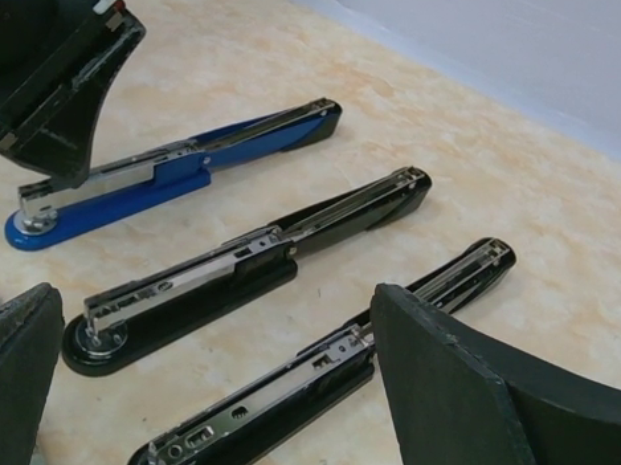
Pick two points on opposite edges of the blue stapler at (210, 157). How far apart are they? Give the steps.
Real span ≈ 28.1 cm
Edges: (5, 226), (339, 115)
Span in the image = sqrt((339 - 5)^2 + (226 - 115)^2) = 352 px
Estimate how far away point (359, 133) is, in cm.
51.6
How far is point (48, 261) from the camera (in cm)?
37.1
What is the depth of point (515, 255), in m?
0.424
